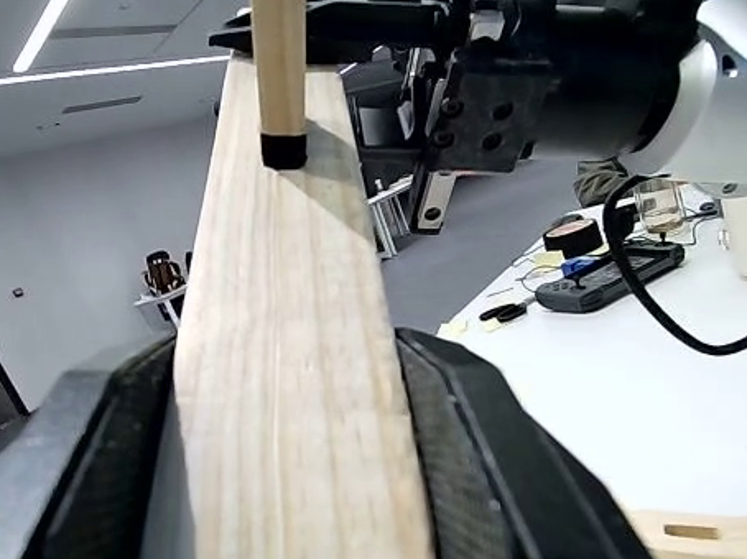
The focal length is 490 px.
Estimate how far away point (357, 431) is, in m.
0.079
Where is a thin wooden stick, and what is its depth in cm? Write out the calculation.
Pixel: (275, 17)
Opposite edges: (250, 45), (304, 44)
Span in pixels = √((304 - 250)² + (45 - 44)²) = 54 px
True span ≈ 1.2 cm
Depth = focal length · true span / span in pixels = 490 · 1.2 / 54 = 10.9 cm
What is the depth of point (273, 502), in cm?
7.3
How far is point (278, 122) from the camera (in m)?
0.119
